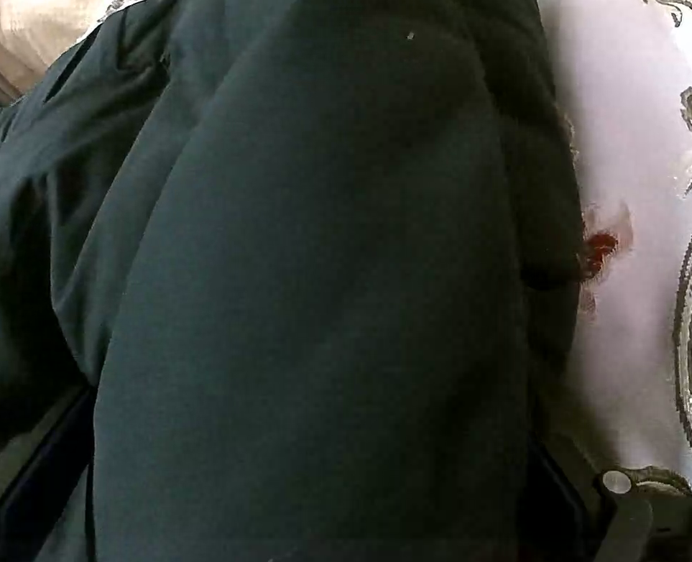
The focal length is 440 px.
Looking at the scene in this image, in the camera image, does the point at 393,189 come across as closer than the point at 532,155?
Yes

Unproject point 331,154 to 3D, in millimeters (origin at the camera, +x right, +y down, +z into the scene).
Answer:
(-2, -18, 63)

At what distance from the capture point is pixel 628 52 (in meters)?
0.11

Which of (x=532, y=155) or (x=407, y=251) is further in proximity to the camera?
(x=532, y=155)

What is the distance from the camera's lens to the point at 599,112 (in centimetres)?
10.4

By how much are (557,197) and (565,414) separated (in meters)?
0.05

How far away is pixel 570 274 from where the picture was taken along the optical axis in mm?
89

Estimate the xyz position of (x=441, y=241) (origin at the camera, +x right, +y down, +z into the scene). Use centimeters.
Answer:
(1.4, -0.6, 6.4)

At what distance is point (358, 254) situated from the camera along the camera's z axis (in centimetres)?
6.2

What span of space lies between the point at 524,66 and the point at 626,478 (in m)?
0.09

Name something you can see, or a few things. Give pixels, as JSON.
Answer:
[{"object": "jacket", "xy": [300, 234]}]

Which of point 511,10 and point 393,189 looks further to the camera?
point 511,10

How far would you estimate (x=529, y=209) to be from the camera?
0.09m

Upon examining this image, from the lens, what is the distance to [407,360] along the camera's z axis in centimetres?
5.9

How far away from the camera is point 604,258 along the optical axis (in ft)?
0.29

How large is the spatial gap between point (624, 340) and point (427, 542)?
60 millimetres

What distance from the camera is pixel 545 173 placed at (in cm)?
9.1
